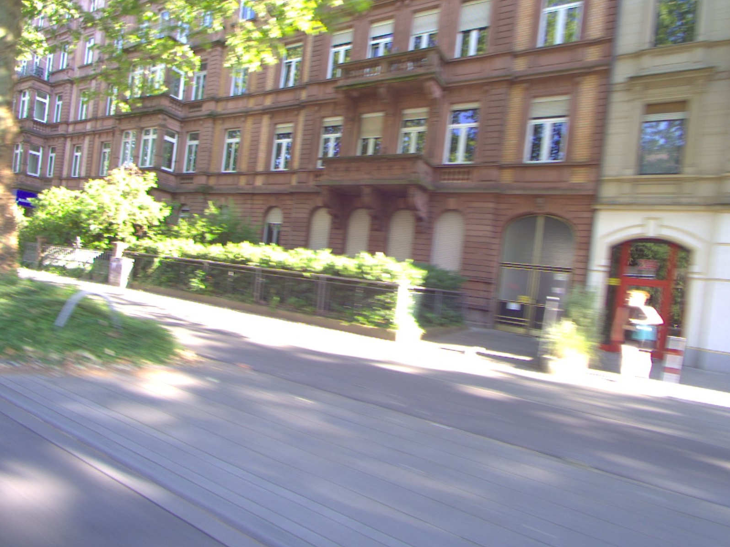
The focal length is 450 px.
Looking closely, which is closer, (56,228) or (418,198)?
(418,198)

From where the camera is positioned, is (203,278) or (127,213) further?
(127,213)

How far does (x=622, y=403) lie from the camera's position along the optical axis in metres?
6.90

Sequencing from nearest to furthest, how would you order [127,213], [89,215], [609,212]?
[609,212]
[89,215]
[127,213]

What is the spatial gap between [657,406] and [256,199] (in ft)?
60.2

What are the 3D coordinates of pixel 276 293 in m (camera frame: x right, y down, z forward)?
(-2.54, 0.56, 12.98)

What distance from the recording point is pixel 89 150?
2954 centimetres

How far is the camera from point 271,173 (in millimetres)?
21080

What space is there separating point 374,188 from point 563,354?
9.78m

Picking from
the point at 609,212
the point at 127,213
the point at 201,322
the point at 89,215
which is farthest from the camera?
the point at 127,213

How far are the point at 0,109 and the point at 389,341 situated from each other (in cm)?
842

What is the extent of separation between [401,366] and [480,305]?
8.31 meters

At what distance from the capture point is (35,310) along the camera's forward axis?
5952 mm

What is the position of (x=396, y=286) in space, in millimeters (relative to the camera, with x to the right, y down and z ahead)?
(751, 306, 10712)

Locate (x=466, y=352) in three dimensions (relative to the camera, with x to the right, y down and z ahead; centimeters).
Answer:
(230, 172, 1026)

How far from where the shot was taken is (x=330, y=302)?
12.1 metres

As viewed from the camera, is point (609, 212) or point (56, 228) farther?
point (56, 228)

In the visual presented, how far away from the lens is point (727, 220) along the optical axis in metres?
12.2

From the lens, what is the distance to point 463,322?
14.6 meters

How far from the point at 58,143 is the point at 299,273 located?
1136 inches

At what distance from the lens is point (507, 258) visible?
51.6ft

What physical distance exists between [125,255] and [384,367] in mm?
14773

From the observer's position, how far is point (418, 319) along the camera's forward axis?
12572 mm
